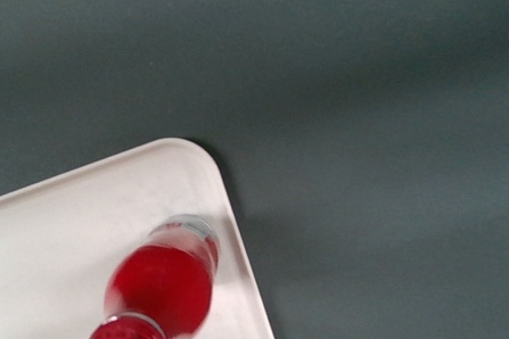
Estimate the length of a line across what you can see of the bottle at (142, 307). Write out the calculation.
Physical size: about 4.2 cm
Edge pixels: (108, 284), (187, 338)
Size in pixels = sqrt((187 - 108)^2 + (338 - 284)^2) = 96 px
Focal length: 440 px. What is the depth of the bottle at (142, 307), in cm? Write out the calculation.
Depth = focal length * physical size / size in pixels = 440 * 4.2 / 96 = 19.2 cm
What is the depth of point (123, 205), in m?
0.312
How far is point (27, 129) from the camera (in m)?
0.307
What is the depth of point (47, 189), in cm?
31.3
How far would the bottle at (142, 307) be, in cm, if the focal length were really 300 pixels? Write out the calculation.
Depth = focal length * physical size / size in pixels = 300 * 4.2 / 96 = 13.1 cm
